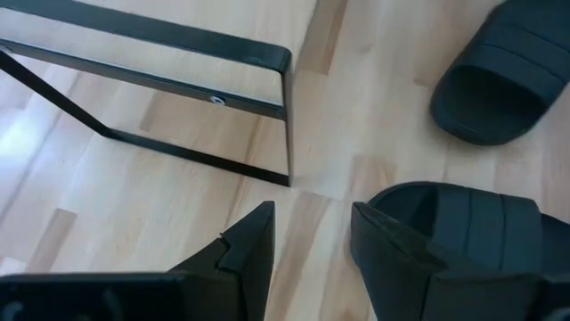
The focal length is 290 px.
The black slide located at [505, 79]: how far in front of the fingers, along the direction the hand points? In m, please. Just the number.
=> 0.172
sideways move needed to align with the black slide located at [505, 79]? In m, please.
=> right: 0.186
